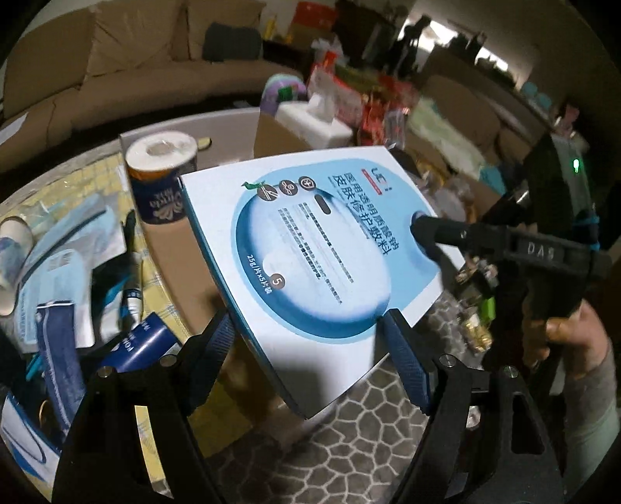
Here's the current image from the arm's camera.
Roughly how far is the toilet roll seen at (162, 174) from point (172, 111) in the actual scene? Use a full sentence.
From the toilet roll seen at (162, 174) to point (172, 111) it is 32.6 inches.
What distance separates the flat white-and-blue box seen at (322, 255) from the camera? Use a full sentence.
The flat white-and-blue box seen at (322, 255) is at a depth of 5.0 inches.
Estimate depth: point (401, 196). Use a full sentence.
The distance between the lens and point (401, 196) is 7.0 inches.
